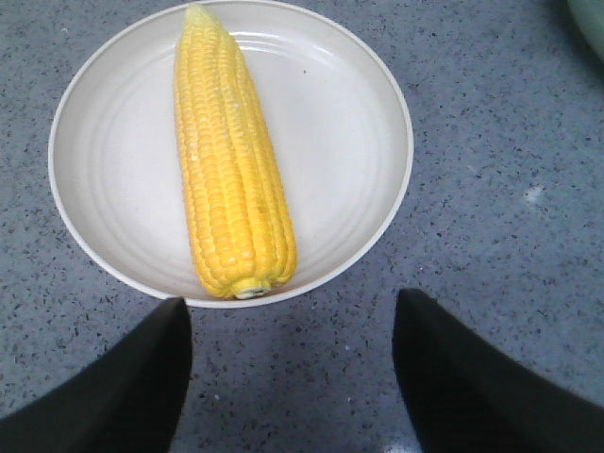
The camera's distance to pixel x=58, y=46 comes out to 309 mm.
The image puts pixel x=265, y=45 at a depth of 302 mm.
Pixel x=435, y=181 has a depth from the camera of 273 mm.
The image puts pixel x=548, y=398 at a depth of 70 mm.
